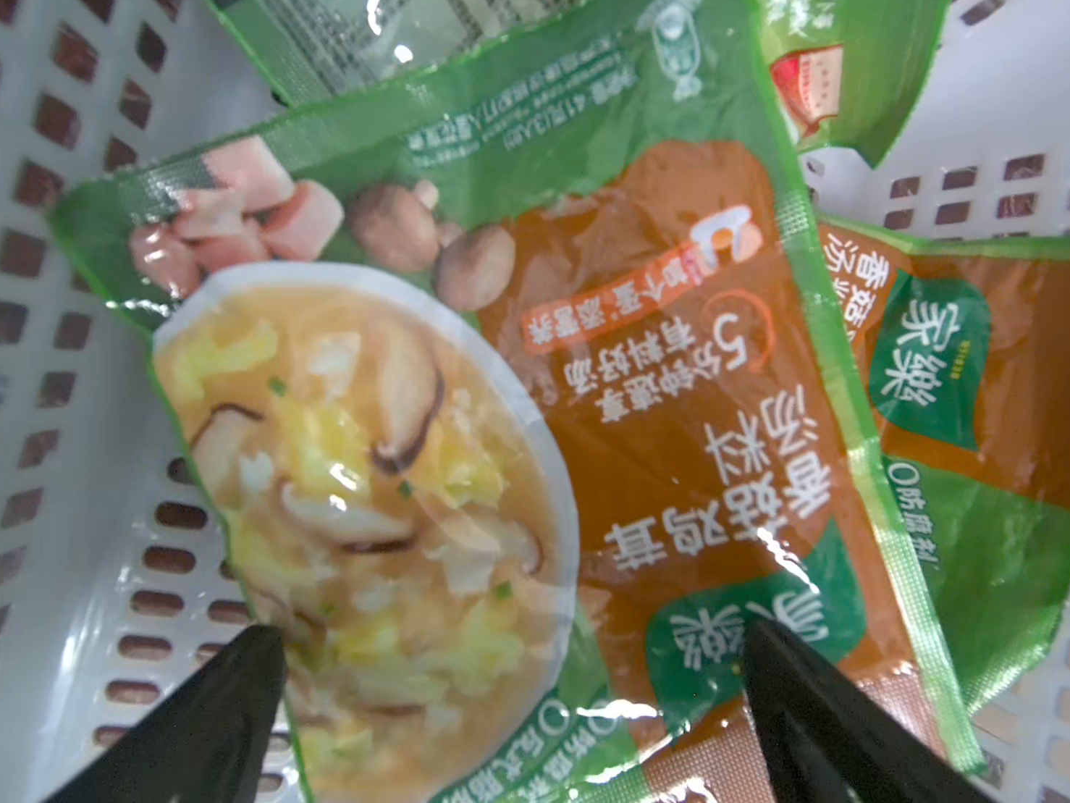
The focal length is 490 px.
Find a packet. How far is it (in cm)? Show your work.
Position in the image: (525, 415)
Endpoints: (243, 588), (847, 349)
Apparent size = √((847 − 243)² + (588 − 349)²) = 650 px
Actual size ≈ 11.6 cm
Distance = focal length × actual size ÷ apparent size = 490 × 11.6 ÷ 650 = 8.7 cm
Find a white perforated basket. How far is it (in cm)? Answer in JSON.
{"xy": [28, 596], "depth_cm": 9.6}
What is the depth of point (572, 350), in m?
0.086
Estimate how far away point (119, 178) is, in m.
0.080
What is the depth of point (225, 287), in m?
0.083
